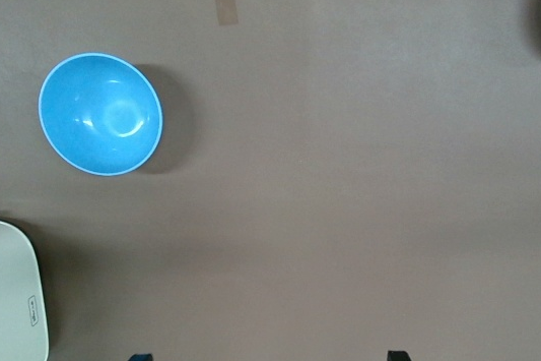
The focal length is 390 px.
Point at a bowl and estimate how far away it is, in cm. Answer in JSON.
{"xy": [102, 119], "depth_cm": 48.6}
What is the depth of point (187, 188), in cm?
52.1
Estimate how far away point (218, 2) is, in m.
0.467
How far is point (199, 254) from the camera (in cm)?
54.6
